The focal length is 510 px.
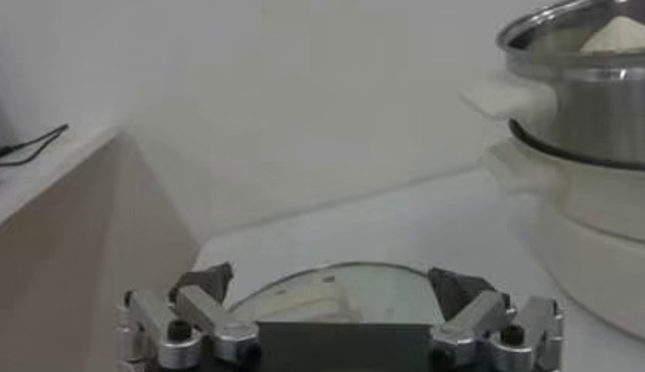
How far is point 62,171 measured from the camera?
569 mm

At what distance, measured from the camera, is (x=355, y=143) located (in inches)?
28.02

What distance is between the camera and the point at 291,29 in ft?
2.15

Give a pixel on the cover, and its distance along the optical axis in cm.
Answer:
(347,275), 56.5 cm

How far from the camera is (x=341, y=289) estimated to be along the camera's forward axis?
54.3cm

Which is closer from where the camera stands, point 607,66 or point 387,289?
point 607,66

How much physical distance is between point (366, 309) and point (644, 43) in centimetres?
34.4

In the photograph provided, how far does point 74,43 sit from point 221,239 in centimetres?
34.0

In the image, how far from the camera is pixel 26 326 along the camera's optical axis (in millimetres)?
847

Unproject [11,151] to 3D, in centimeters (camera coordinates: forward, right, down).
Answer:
(69.9, -44.0, -4.9)

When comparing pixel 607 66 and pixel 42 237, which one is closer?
pixel 607 66

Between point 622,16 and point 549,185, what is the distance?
0.22 m

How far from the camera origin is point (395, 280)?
0.53 m

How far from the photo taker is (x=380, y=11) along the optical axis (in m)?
0.64

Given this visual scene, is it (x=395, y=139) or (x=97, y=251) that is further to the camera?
(x=97, y=251)

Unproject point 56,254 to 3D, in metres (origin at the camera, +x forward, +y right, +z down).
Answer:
(0.795, -0.422, 0.107)

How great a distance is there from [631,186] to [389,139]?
15.99 inches

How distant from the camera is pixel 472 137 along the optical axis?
704mm
